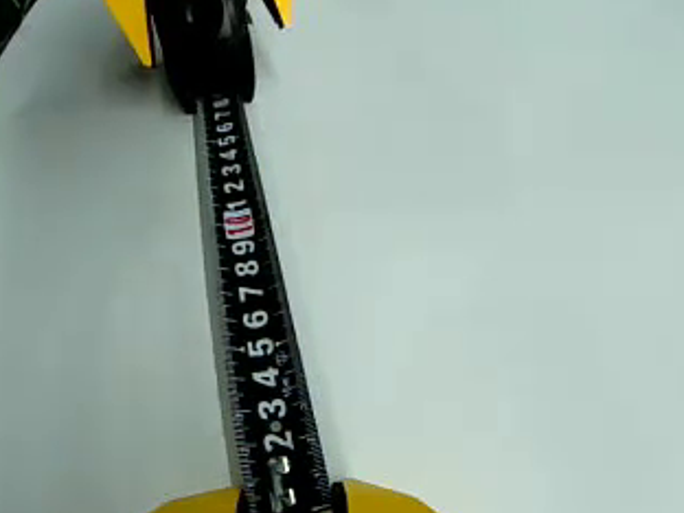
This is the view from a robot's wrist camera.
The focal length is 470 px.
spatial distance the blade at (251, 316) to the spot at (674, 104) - 11.5 in
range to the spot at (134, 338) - 5.9 in
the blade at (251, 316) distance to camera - 5.7 in
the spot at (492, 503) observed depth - 4.8 in
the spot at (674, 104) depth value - 9.3 in
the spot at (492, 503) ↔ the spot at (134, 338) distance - 5.2 in
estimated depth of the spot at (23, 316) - 6.0 in
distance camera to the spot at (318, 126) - 8.2 in
